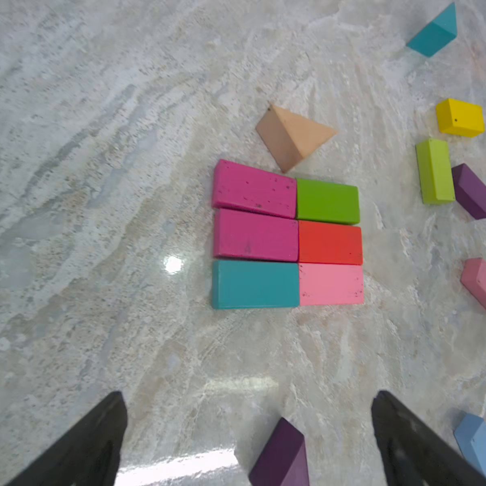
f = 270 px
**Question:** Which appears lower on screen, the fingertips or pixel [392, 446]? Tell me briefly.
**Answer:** In the camera image, pixel [392, 446] appears lower than the fingertips.

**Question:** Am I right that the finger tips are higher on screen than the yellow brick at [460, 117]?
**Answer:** No.

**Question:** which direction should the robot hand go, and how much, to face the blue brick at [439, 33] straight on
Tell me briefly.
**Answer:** The move is 198 mm right and 147 mm up.

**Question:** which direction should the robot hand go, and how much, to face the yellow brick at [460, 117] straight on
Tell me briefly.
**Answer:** The move is 231 mm right and 73 mm up.

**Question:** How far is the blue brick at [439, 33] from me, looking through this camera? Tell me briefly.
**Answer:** Close to 285 mm.

